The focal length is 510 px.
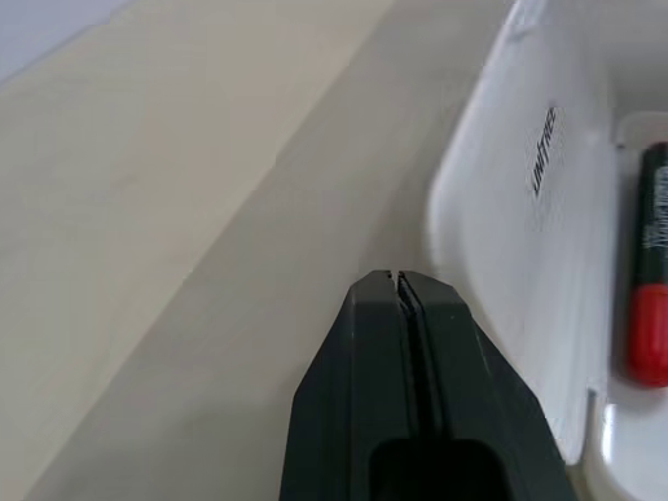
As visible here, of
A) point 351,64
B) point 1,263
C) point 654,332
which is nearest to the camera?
point 654,332

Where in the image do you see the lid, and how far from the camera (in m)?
(528,201), 0.147 m

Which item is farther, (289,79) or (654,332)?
(289,79)

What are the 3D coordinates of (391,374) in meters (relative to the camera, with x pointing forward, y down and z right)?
(0.064, 0.016, 0.007)

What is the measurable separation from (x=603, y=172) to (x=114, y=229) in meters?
0.260

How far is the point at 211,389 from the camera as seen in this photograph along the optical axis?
0.206 m

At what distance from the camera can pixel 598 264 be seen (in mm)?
179

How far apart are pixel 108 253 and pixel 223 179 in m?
0.078

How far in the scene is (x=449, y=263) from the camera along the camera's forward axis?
0.104 m

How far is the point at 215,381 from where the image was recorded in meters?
0.209

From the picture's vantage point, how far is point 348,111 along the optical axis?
341 mm

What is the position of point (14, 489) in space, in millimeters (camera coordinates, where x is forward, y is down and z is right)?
(192, 89, -118)

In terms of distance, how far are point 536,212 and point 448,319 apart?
0.093 m

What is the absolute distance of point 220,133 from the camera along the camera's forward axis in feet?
1.173

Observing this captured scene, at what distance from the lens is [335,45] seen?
422 millimetres

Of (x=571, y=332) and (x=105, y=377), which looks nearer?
(x=571, y=332)

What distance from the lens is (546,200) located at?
0.159 meters

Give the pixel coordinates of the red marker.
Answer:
[658, 266]

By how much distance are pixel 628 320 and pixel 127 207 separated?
27.7cm
